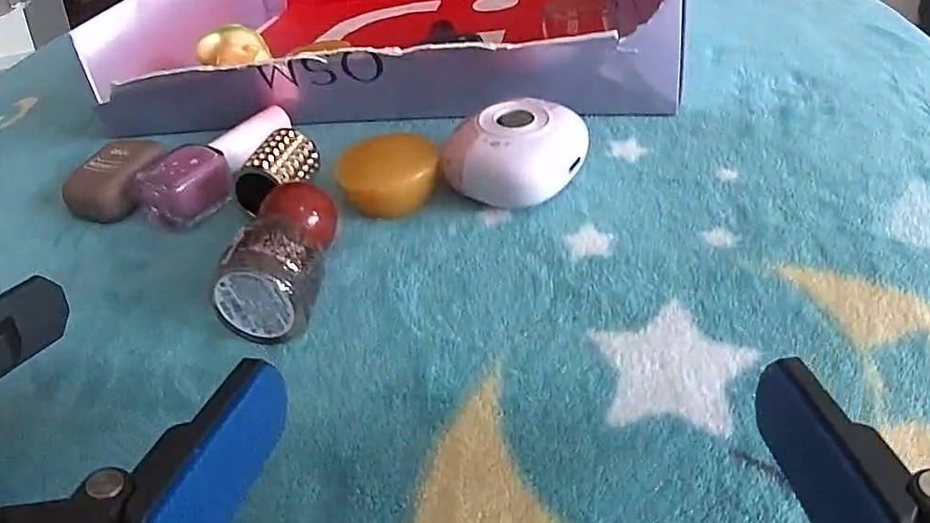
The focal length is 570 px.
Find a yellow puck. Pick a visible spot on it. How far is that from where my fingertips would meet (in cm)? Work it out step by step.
Where the fingertips would meet: at (524, 356), depth ≈ 12.9 cm
Yellow puck: at (389, 172), depth ≈ 18.9 cm
Forward = object depth − fingertip depth = 18.9 − 12.9 = 6.0 cm
Right of the fingertips ≈ -4.5 cm
Down from the fingertips ≈ -4.5 cm
Straight-line distance = √(forward² + right² + down²) = √(6.0² + (-4.5)² + (-4.5)²) = 8.7 cm
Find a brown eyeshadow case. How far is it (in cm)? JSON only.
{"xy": [108, 180], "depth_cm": 19.7}
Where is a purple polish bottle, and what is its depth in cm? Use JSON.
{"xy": [187, 185], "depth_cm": 19.0}
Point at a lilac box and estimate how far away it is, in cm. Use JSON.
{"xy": [649, 75], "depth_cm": 22.6}
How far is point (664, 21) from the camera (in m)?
0.21
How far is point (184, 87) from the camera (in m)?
0.23
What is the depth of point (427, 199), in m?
0.20
